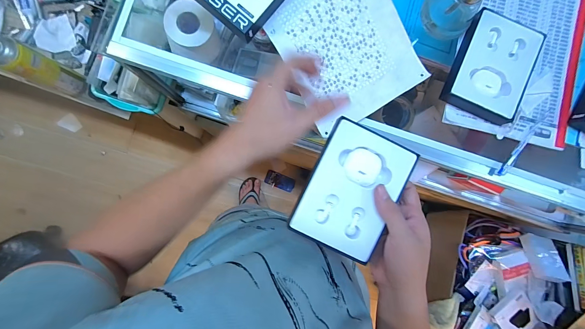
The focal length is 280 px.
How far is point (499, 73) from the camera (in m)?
0.438
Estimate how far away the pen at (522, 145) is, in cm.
46.5
